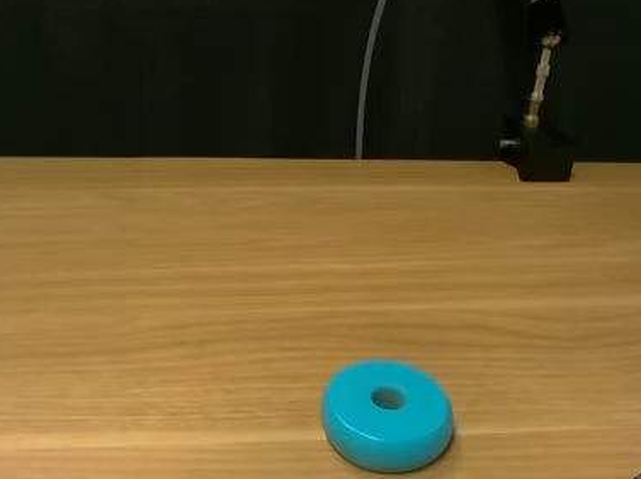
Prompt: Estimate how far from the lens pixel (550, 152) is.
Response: Pixel (550, 152) sits about 0.594 m away.

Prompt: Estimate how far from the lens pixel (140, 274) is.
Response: Pixel (140, 274) sits about 0.429 m away.

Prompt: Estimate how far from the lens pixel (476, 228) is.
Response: Pixel (476, 228) sits about 0.515 m away.

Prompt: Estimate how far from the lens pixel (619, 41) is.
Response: Pixel (619, 41) sits about 0.705 m away.

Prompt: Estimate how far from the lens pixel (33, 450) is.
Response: Pixel (33, 450) sits about 0.290 m away.

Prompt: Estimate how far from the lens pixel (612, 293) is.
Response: Pixel (612, 293) sits about 0.443 m away.

